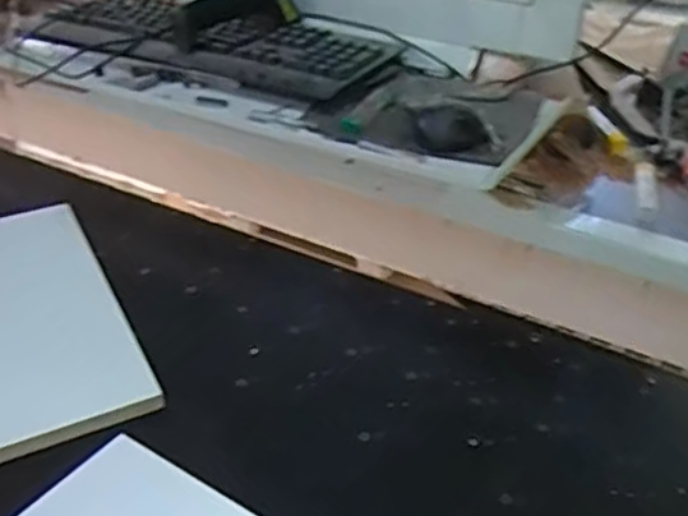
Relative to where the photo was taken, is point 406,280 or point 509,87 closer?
point 509,87

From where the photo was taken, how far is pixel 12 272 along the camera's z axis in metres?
1.03

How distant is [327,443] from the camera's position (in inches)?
30.54

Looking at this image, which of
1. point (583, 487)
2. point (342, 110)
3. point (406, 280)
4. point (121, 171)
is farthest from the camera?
point (121, 171)

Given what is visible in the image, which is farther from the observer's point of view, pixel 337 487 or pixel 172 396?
pixel 172 396

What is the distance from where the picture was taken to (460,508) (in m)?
0.72

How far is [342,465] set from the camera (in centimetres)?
75.8

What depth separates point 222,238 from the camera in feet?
3.41

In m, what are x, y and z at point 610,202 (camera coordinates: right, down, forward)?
(0.282, -0.059, 0.872)

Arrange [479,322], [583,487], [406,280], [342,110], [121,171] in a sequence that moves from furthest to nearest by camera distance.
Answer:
[121,171] → [406,280] → [479,322] → [342,110] → [583,487]

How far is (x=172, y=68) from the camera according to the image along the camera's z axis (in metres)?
0.93

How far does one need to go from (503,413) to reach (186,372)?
1.077 feet

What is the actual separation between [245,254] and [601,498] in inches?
19.63

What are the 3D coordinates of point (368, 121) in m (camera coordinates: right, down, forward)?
(0.025, -0.138, 0.840)

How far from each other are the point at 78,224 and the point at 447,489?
0.60m

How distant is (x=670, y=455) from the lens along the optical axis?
2.475 feet

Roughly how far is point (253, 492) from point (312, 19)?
54.3 cm

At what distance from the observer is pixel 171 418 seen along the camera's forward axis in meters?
0.82

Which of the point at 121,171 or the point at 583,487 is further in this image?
the point at 121,171

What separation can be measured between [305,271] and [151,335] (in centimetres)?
19.0

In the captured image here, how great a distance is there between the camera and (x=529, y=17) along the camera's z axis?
0.88m

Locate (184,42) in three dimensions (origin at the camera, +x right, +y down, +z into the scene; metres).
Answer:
(-0.177, -0.239, 0.925)

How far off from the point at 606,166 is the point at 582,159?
3.0 centimetres
